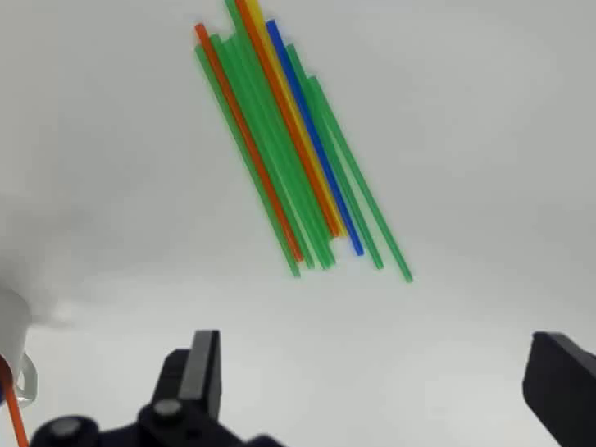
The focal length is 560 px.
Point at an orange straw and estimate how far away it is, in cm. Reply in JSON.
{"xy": [200, 29], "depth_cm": 47.9}
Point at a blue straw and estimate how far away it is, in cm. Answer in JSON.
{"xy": [270, 25], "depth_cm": 48.3}
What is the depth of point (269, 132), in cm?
52.7
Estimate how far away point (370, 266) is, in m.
0.607
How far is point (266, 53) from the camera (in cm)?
49.4
